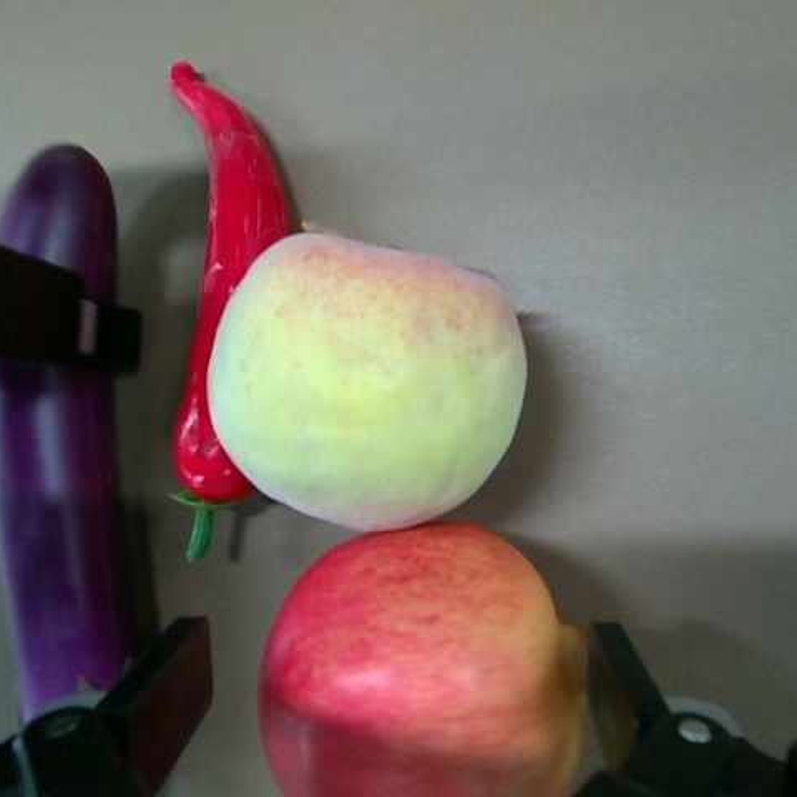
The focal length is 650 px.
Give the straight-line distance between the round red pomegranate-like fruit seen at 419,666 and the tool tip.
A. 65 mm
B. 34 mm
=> B.
